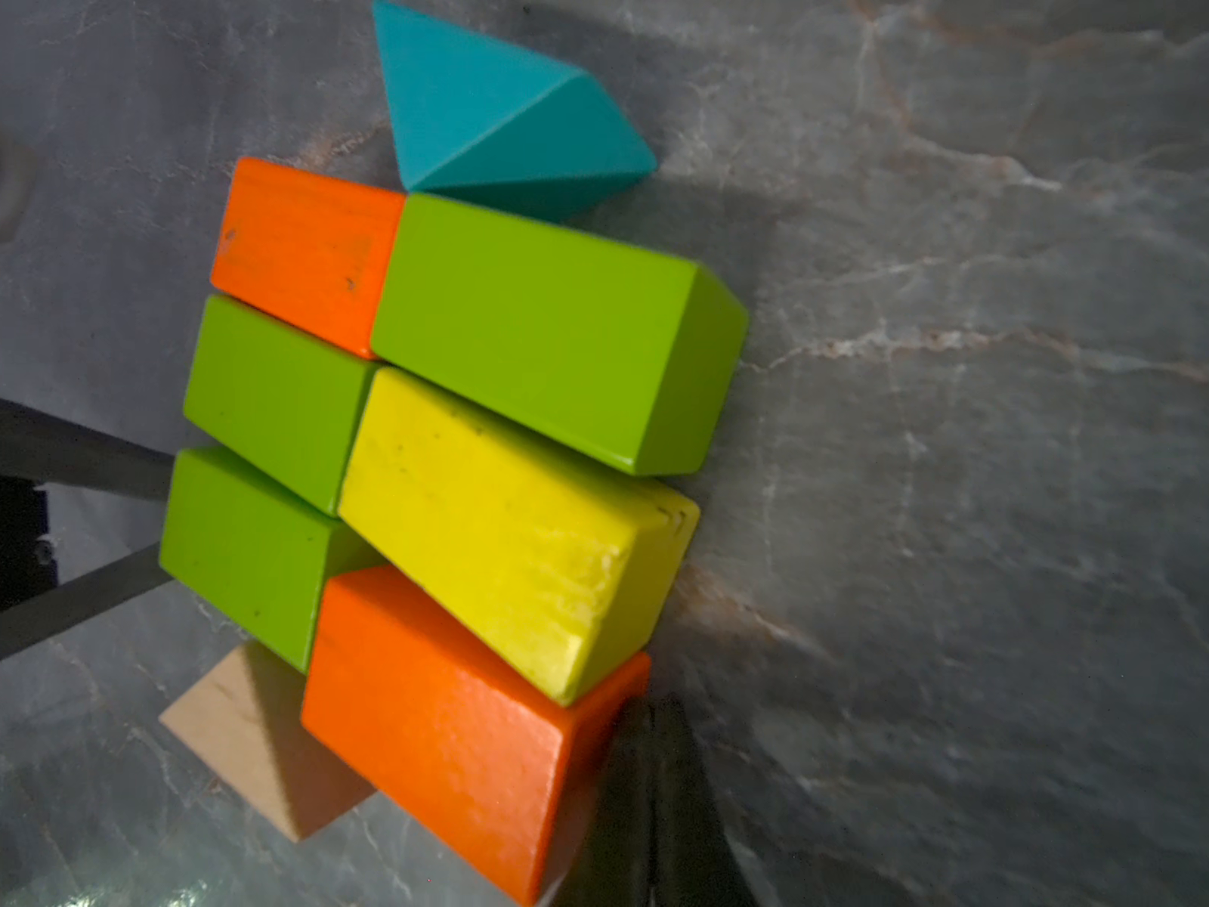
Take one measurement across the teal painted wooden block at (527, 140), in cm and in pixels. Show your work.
Real size ≈ 4.9 cm
Opposite edges: (386, 92), (638, 179)
Apparent size = √((638 - 386)² + (179 - 92)²) = 267 px
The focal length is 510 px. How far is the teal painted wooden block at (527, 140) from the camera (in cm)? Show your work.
Distance = focal length × real size / apparent size = 510 × 4.9 / 267 = 9.4 cm
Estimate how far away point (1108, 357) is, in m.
0.075
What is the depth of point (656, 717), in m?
0.087
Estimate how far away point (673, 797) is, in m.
0.069
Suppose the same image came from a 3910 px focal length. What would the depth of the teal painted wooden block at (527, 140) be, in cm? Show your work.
Distance = focal length × real size / apparent size = 3910 × 4.9 / 267 = 71.8 cm
